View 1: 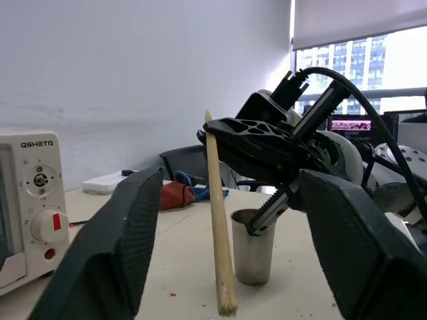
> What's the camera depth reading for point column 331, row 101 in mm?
196 millimetres
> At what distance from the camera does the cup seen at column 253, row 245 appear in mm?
308 millimetres
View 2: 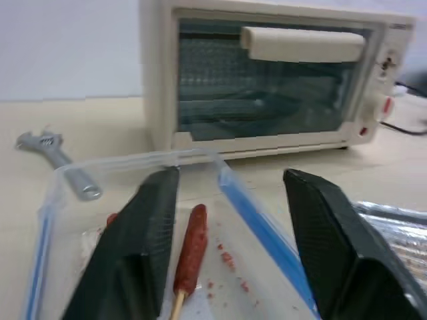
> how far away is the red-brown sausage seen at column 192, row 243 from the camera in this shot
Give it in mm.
191 millimetres
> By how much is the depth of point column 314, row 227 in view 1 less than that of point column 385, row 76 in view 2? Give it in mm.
241 millimetres
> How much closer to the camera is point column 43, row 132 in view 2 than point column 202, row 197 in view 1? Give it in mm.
274 millimetres
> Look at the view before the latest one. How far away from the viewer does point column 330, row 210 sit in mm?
77 millimetres
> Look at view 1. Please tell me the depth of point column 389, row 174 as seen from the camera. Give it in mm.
232 millimetres
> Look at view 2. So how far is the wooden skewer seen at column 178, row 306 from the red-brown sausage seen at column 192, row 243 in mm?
42 millimetres
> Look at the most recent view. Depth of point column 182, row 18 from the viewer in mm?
236 millimetres
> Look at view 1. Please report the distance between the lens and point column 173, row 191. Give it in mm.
635 millimetres
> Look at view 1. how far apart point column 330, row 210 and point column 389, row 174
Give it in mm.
199 millimetres
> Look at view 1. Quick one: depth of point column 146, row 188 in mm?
81 millimetres
